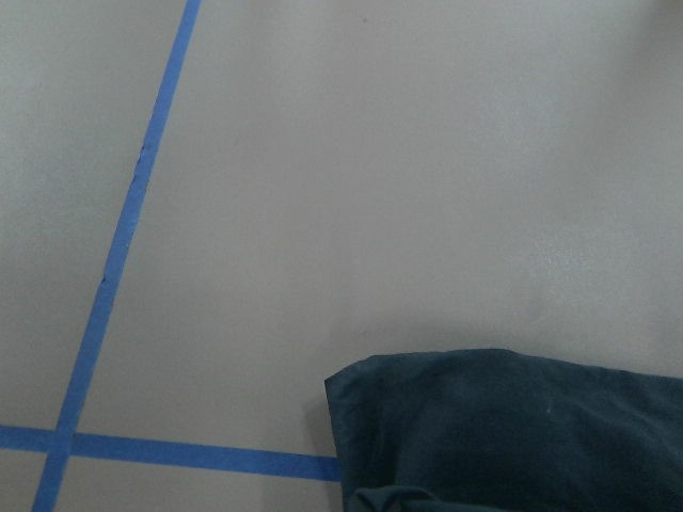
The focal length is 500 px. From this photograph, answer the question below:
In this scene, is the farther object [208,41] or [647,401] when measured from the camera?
[208,41]

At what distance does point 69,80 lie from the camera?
0.315 m

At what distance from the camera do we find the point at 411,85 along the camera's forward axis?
0.321 metres

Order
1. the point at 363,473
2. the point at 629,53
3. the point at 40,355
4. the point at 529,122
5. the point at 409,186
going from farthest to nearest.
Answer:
the point at 629,53, the point at 529,122, the point at 409,186, the point at 40,355, the point at 363,473

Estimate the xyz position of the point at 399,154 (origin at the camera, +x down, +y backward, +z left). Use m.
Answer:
(-0.063, -0.299, -0.035)

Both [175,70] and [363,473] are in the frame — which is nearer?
[363,473]

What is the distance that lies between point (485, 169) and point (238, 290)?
161 mm

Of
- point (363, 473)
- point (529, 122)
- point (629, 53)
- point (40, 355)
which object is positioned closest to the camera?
point (363, 473)

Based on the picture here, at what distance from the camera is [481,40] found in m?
0.340

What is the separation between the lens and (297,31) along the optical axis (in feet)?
1.105

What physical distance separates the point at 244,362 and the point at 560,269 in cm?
17.6

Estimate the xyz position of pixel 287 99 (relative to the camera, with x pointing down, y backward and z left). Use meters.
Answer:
(-0.100, -0.313, 0.034)

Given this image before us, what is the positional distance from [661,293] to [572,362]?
2.64 inches

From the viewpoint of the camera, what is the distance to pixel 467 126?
0.309 meters

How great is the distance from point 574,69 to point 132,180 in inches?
11.45

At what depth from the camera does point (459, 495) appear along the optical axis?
0.207 meters

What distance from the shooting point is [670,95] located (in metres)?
0.324

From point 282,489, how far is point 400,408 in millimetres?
64

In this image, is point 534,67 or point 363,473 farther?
point 534,67

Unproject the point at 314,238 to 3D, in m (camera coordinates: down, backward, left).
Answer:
(-0.011, -0.274, 0.015)

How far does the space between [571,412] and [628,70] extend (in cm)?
24.0

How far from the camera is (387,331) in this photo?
254 mm

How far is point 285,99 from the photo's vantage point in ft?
1.027
